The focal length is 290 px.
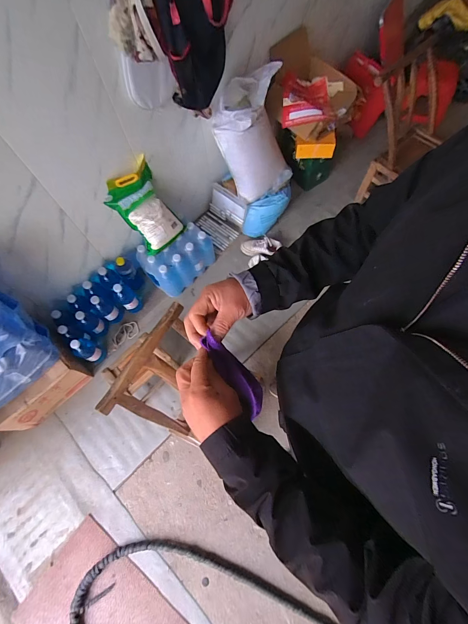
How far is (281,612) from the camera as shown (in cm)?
111.7

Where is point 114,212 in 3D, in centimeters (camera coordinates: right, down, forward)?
(-58.9, -49.0, 145.1)

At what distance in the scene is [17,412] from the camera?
129.0cm

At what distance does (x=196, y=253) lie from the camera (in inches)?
63.63

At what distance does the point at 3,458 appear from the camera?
4.708 feet

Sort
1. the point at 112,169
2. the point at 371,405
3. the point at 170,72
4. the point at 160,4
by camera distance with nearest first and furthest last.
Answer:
the point at 371,405
the point at 160,4
the point at 170,72
the point at 112,169

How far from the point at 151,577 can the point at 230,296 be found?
1.425 metres

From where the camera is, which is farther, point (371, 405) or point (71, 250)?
point (71, 250)

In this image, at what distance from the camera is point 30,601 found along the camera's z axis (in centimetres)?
119.1

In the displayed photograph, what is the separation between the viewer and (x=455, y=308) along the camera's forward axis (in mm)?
218

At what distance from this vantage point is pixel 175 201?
1.692 meters

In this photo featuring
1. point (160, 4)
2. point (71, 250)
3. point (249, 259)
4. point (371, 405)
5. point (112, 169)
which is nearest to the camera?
point (371, 405)

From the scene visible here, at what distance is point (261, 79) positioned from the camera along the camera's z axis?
1.345 meters

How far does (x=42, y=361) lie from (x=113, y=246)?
677mm

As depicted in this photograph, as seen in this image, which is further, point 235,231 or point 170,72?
point 235,231

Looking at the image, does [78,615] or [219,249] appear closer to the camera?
[78,615]

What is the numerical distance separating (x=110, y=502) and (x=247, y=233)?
161.5 cm

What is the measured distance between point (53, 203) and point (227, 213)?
95.4 cm

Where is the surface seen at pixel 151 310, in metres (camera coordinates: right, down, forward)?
(-0.500, -0.011, 1.765)

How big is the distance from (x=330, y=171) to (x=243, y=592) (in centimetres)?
226.1

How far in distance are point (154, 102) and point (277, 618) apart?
2.142 meters

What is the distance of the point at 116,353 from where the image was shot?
5.250ft

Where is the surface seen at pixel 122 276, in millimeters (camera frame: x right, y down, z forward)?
(-624, -200, 1631)
